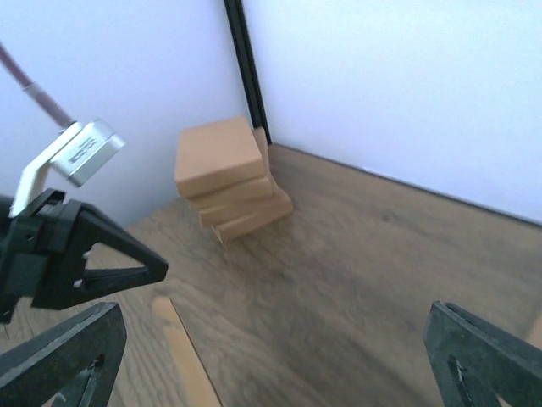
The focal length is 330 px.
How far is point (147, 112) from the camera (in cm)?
67.1
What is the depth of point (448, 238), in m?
0.461
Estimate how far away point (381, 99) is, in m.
0.557
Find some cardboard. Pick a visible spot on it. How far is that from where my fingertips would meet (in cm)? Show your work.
Where the fingertips would meet: pixel (274, 322), depth ≈ 9.5 cm
Cardboard: pixel (218, 156), depth ≈ 51.0 cm
Forward = object depth − fingertip depth = 51.0 − 9.5 = 41.5 cm
Right of the fingertips ≈ -7.9 cm
Down from the fingertips ≈ -10.7 cm
Straight-line distance = √(forward² + right² + down²) = √(41.5² + (-7.9)² + (-10.7)²) = 43.6 cm
